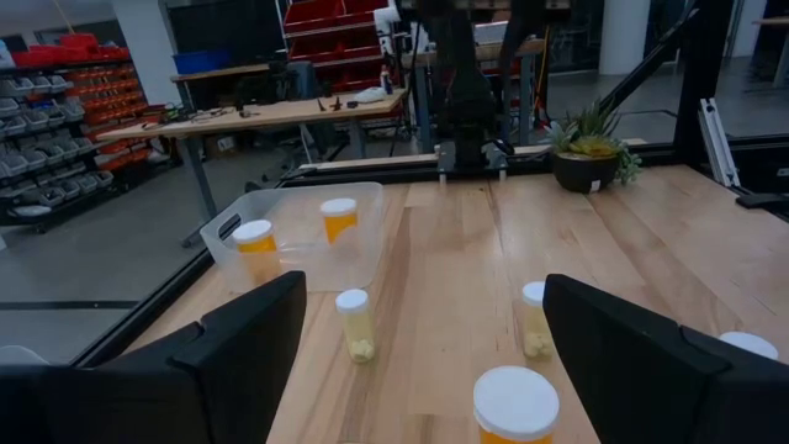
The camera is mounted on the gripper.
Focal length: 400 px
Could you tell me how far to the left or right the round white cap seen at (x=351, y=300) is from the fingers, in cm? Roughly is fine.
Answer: 5cm left or so.
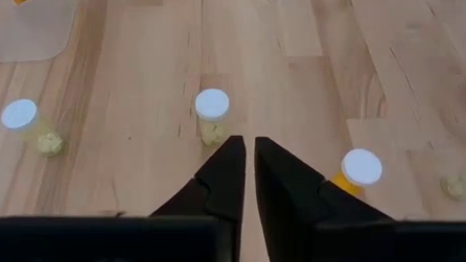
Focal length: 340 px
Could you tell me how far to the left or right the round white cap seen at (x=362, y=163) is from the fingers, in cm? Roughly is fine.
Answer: 9cm right or so.
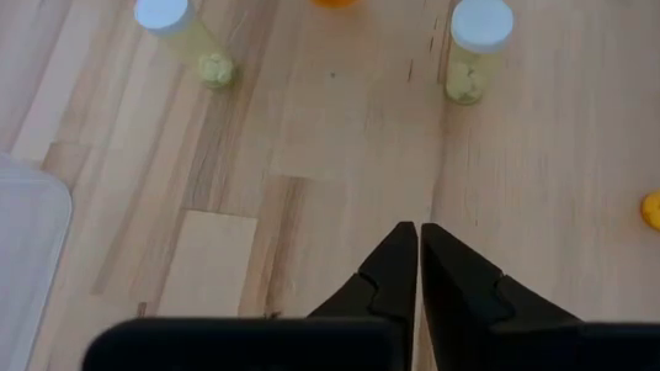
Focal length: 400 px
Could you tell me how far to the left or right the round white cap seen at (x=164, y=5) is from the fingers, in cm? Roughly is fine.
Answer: 12cm left or so.
